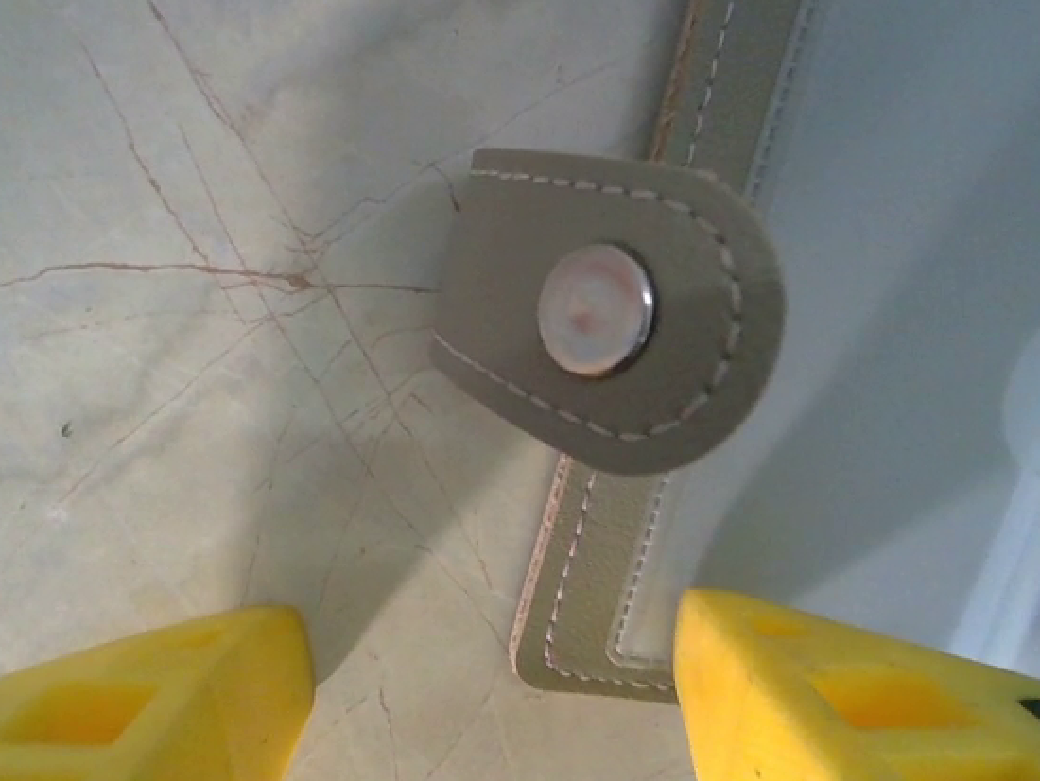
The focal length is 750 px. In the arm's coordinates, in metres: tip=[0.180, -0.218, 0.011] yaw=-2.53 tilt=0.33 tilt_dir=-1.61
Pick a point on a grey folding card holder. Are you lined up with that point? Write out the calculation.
Grey folding card holder: pixel (884, 69)
Spot straight below the gripper: (480, 629)
Gap right in the picture ≈ 0.045 m
Gap up in the picture ≈ 0.067 m
Picture right, in the arm's axes = (cos(yaw), sin(yaw)) = (cos(-2.53), sin(-2.53)) = (-0.819, -0.574)
Picture up, in the arm's axes = (-sin(yaw), cos(yaw)) = (0.574, -0.819)
Move = gap right · picture right + gap up · picture up = 0.045 · (-0.819, -0.574) + 0.067 · (0.574, -0.819) = (0.002, -0.081) m
Target = tip + move = (0.180, -0.218) + (0.002, -0.081) = (0.182, -0.299) m
Length of the move = √(0.002² + (-0.081)²) = 0.081 m
Lined up (within 0.02 m)? 0.081 ≥ 0.02, so no
